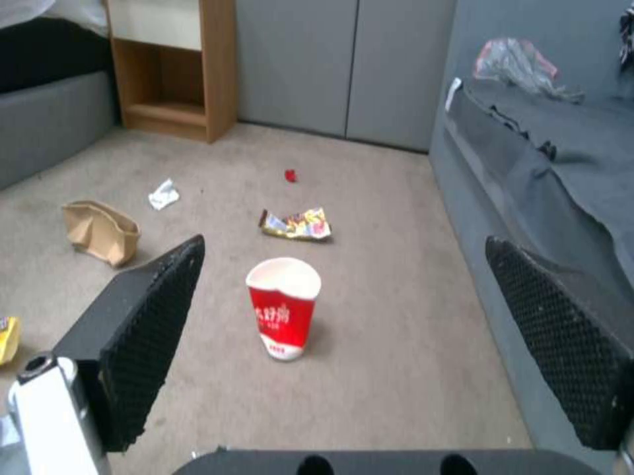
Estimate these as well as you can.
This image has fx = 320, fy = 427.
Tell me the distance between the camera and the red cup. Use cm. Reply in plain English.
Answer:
The red cup sits about 50.4cm away.
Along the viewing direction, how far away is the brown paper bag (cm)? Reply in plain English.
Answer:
73.9cm.
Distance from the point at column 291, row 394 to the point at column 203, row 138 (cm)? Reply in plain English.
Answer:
My estimate is 109.4cm.
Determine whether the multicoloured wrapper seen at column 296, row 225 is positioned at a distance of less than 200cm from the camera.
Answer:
Yes
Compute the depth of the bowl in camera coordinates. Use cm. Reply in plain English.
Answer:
This image doesn't seem to have a bowl in it.
